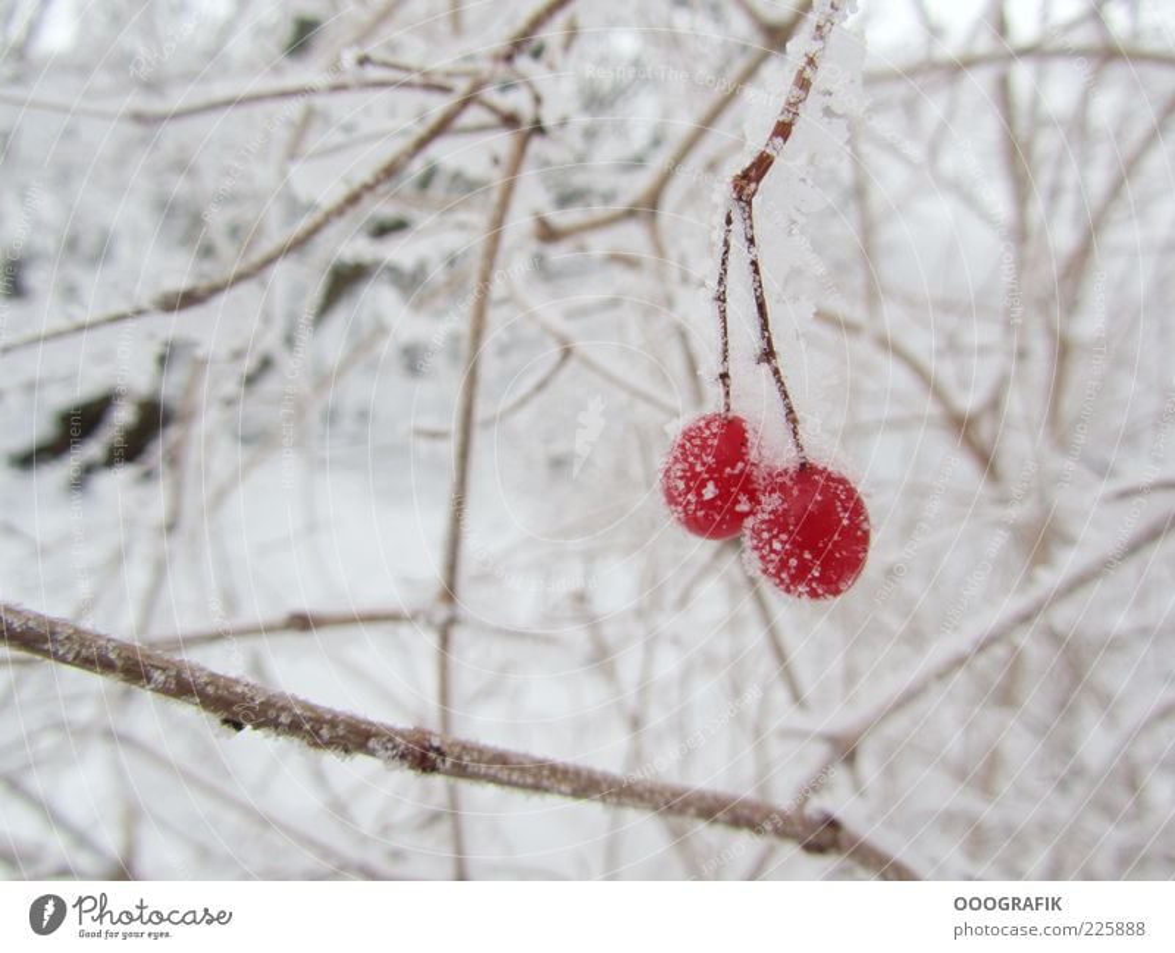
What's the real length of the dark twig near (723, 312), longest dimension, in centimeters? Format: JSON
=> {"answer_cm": 1.4}
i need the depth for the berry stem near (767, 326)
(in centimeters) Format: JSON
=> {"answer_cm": 7.3}
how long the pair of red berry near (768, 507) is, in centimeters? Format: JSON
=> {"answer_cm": 1.7}
